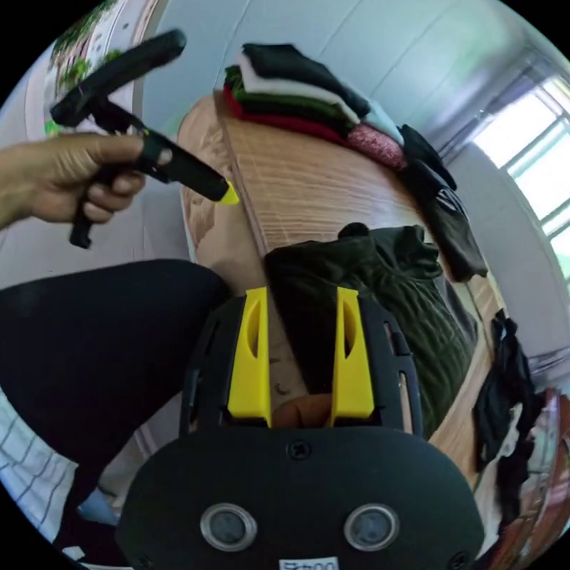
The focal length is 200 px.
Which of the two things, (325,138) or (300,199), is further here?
(325,138)

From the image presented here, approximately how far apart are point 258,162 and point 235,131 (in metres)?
0.154

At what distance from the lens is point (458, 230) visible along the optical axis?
0.681 m

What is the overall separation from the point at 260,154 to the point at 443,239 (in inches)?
29.39

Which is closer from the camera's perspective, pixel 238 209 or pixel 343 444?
pixel 343 444

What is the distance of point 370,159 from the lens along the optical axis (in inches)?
29.72

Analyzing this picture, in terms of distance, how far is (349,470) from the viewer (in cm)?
3.5

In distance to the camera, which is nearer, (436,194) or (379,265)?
(379,265)

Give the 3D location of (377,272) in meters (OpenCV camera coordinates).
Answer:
(0.138, -0.020, 0.277)

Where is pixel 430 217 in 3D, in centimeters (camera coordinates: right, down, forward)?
(61.6, -30.5, 68.8)

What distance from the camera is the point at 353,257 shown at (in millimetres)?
255

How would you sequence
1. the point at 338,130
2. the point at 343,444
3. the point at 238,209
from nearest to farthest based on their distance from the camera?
the point at 343,444 → the point at 238,209 → the point at 338,130

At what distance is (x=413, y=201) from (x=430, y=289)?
62.7 cm

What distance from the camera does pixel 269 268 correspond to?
280 millimetres

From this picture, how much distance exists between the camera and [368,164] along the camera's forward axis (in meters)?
0.709

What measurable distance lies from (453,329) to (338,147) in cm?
73.2

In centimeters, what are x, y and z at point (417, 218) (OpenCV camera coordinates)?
(52.1, -27.9, 66.5)

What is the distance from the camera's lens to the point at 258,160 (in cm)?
40.8

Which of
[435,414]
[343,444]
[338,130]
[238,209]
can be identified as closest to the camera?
[343,444]

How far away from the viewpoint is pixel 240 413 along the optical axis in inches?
2.29

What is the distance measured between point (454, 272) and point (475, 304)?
0.242m

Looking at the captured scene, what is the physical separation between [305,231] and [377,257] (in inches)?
5.44

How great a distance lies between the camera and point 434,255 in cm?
37.5
